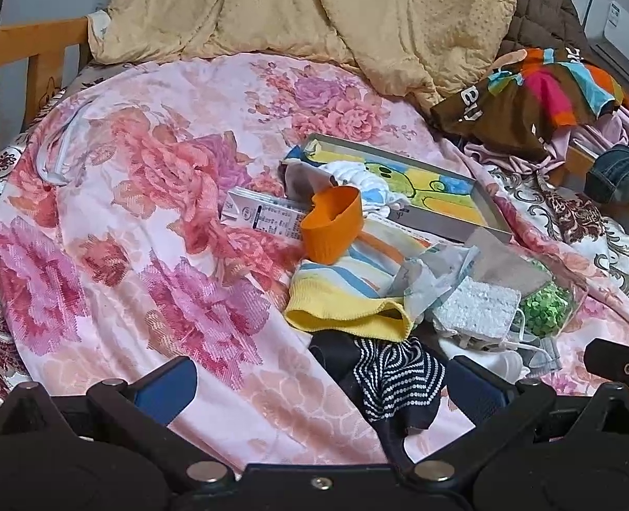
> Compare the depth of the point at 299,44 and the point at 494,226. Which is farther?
the point at 299,44
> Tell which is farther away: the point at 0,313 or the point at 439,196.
the point at 439,196
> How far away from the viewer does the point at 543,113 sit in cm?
approx. 76.3 centimeters
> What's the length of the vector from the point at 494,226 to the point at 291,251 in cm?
approx. 40.8 centimeters
